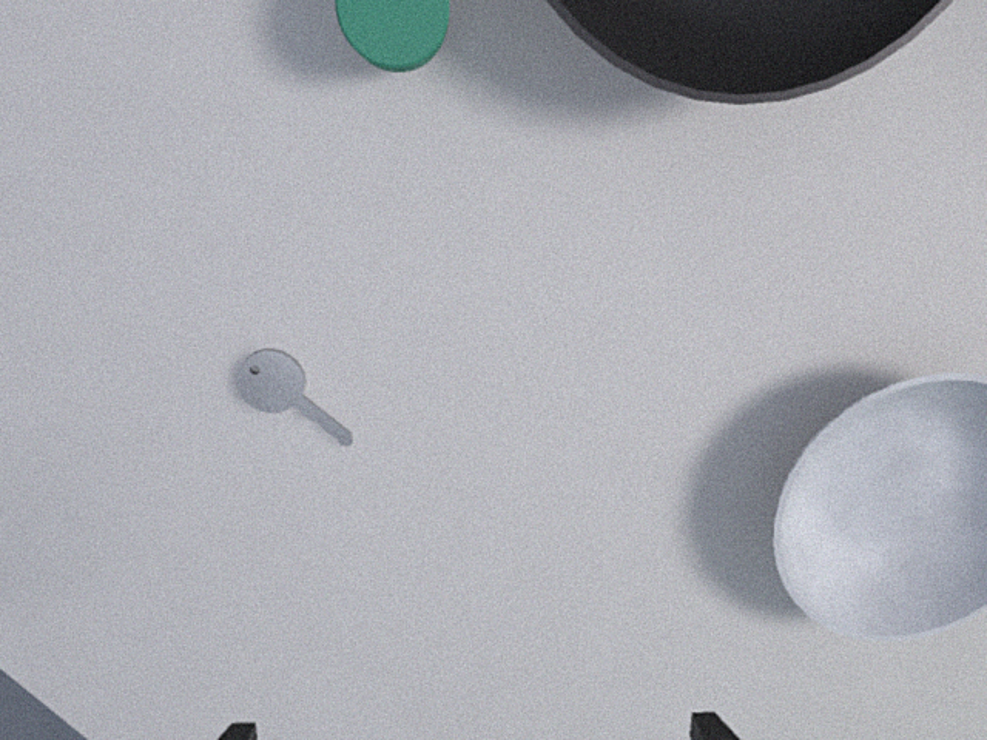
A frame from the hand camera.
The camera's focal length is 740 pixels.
In the wrist camera, up or down from the end effector centerline, how far is the key at [282, 390]?
0.007 metres up
Left or right: which way must the jaws travel to line up with the key at [282, 390]?
left
In the photo, does the bowl at [892, 512] appear to the left of the hand? True or false?
false
How far must you still advance to be level with the key at [282, 390]?
0.172 metres
How far is the cylinder at [394, 31] displaced sideways from the gripper fingers?
0.024 metres to the left
How much more forward travel do the fingers need to be level with the bowl at [892, 512]?
0.185 metres
From the tips of the fingers, how far is it to the spot at [147, 498]?
0.224 metres
Left or right: where is the spot at [518, 617] relative to the jaws?
right
